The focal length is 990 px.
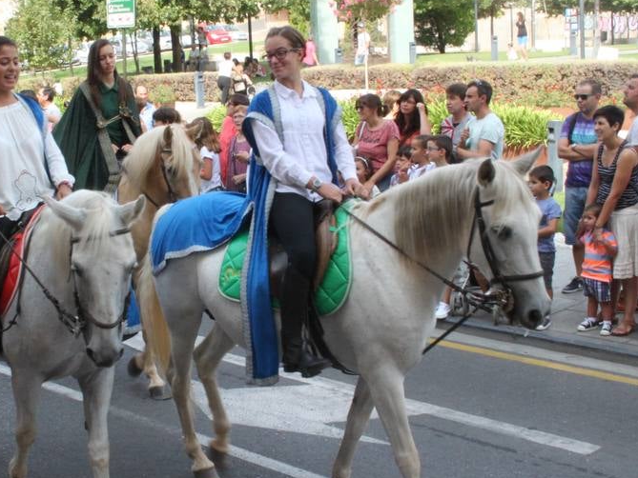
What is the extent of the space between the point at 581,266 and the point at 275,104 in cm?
581

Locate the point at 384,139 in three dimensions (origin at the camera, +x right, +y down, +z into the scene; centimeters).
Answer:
(70, -108, 1092)

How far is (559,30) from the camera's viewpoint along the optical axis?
2855 inches

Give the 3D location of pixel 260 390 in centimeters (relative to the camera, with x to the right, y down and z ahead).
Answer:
(-48, 124, 805)

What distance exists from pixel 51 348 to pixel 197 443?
4.56 ft

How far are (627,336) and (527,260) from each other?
191 inches

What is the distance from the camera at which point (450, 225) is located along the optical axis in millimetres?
5168

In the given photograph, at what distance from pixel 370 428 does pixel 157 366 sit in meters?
1.61

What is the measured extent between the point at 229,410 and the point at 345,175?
255 centimetres

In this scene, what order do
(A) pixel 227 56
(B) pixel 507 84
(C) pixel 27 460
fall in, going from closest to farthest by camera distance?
(C) pixel 27 460
(B) pixel 507 84
(A) pixel 227 56

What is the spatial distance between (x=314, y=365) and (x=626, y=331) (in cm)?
478

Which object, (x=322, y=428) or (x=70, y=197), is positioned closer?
(x=70, y=197)

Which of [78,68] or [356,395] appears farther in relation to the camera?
[78,68]

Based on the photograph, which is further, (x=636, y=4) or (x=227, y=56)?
(x=636, y=4)

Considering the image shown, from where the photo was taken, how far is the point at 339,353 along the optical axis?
217 inches

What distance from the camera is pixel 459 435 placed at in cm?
701

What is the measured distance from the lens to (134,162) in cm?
767

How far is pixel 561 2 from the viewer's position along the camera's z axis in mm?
60944

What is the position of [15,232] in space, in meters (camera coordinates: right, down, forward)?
(-1.73, -0.04, 5.50)

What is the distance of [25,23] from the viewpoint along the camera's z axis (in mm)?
35282

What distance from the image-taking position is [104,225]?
4.67 metres

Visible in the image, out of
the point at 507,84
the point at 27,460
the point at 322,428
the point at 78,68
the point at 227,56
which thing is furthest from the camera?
the point at 78,68

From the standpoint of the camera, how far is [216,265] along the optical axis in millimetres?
5882
